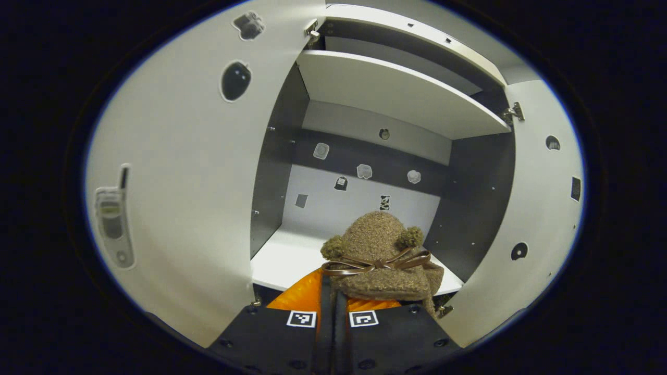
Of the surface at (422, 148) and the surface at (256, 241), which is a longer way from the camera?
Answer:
The surface at (422, 148)
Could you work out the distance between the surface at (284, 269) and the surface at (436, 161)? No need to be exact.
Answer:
21 in
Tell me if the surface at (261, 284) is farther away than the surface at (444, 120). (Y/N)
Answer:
N
